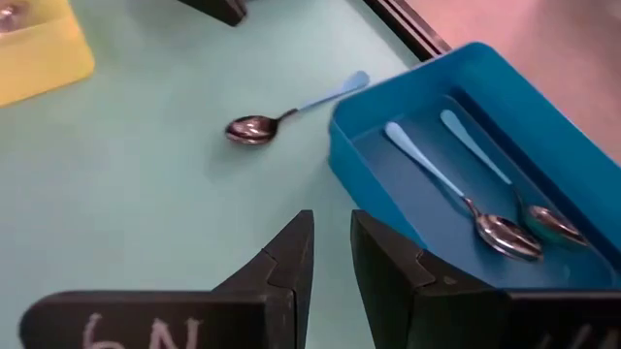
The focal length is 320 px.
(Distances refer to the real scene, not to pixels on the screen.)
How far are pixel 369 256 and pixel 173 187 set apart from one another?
0.738 feet

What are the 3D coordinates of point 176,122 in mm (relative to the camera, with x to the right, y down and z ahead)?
(-124, -46, 295)

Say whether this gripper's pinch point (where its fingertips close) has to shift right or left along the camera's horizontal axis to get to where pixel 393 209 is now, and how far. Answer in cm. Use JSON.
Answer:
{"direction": "right", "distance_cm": 4.9}

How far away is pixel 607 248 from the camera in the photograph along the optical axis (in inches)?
11.00

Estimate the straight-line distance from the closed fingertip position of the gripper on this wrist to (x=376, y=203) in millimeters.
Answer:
137

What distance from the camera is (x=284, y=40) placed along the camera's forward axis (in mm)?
358

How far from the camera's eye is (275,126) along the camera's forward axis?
0.974 ft

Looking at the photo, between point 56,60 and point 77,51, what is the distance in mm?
17

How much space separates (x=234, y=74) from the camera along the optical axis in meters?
0.328

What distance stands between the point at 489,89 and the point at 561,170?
0.099 metres

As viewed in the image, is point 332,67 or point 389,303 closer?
point 389,303

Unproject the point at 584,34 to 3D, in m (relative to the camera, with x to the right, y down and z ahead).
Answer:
(1.513, -0.749, 1.711)

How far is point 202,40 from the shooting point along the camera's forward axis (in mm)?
344

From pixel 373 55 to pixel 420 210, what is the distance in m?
0.188

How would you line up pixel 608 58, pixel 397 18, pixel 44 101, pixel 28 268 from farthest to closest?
1. pixel 608 58
2. pixel 397 18
3. pixel 44 101
4. pixel 28 268

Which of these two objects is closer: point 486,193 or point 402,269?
point 402,269

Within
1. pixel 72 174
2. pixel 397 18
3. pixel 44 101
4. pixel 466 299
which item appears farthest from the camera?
pixel 397 18

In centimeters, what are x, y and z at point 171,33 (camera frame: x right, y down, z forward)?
(-15.0, -15.1, 34.2)

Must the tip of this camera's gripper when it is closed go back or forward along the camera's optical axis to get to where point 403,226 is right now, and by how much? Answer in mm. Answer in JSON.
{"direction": "forward", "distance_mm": 109}

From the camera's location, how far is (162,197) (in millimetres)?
262

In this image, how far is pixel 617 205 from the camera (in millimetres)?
261

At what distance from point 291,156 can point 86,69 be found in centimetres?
20.6

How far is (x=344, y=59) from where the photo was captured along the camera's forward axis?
0.356 metres

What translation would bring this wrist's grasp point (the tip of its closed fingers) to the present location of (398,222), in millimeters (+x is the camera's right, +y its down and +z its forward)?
(53, 17, 112)

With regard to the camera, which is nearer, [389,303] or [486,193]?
[389,303]

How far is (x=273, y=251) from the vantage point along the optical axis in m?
0.073

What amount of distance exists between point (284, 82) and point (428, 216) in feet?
0.637
